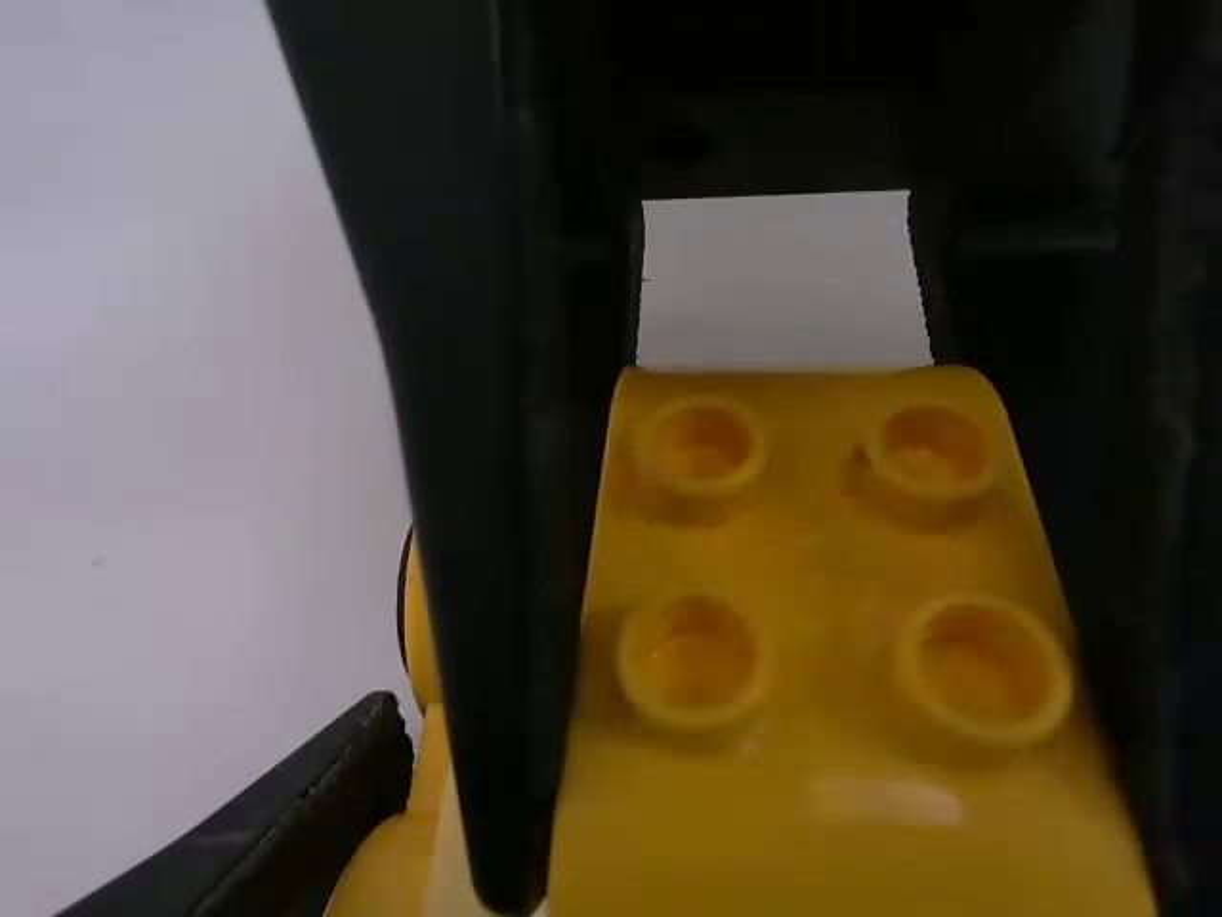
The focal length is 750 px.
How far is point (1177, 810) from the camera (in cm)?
4.2
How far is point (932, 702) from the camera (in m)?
0.05
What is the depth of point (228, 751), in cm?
11.1
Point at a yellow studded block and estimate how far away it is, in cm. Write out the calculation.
Location: (820, 765)
Opposite edges: (583, 642), (1074, 642)
Span in the image = 1074 - 583 = 491 px
Actual span: about 3.2 cm
Distance = focal length * actual span / span in the image = 750 * 3.2 / 491 = 4.9 cm
